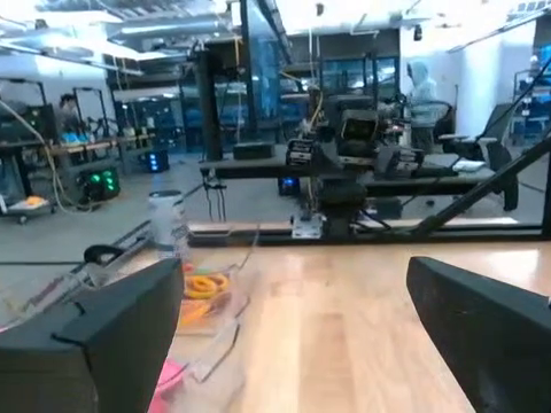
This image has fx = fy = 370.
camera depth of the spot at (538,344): 65 millimeters
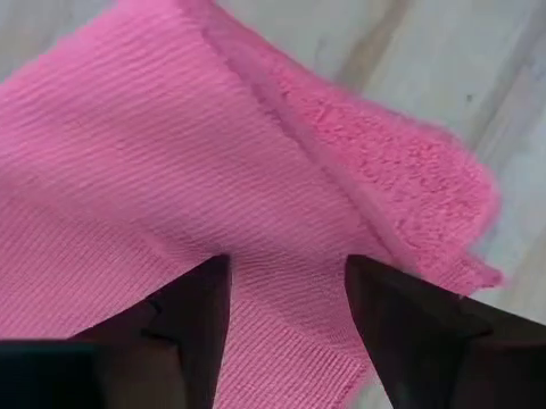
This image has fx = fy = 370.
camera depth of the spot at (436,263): 127 millimeters
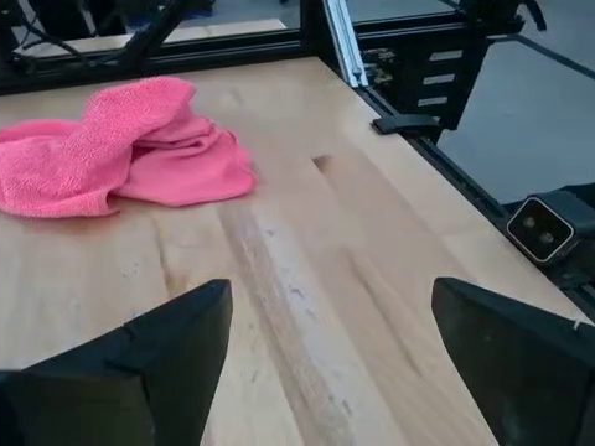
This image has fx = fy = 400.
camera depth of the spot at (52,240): 303 millimeters
